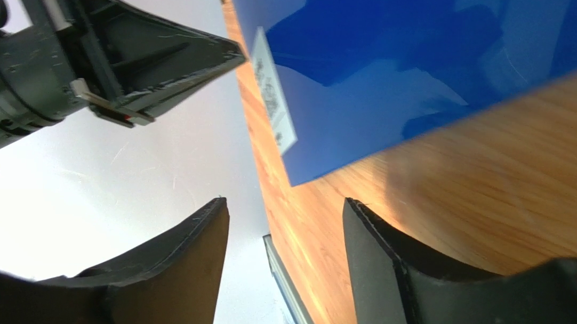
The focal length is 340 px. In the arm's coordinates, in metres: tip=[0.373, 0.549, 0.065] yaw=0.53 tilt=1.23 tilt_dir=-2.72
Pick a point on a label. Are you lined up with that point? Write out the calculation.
Label: at (260, 57)
Going straight down, the gripper lands at: (373, 180)
Offset right in the image ≈ -0.111 m
Offset up in the image ≈ 0.012 m
Image right, in the arm's axes = (cos(yaw), sin(yaw)) = (cos(0.53), sin(0.53)) = (0.863, 0.506)
Image up, in the arm's axes = (-sin(yaw), cos(yaw)) = (-0.506, 0.863)
Move = offset right × image right + offset up × image up = -0.111 × (0.863, 0.506) + 0.012 × (-0.506, 0.863) = (-0.102, -0.046) m
New position = tip + move = (0.373, 0.549) + (-0.102, -0.046) = (0.271, 0.503) m
Length of the move = √((-0.102)² + (-0.046)²) = 0.112 m
Lined up (within 0.02 m)? 0.112 ≥ 0.02, so no
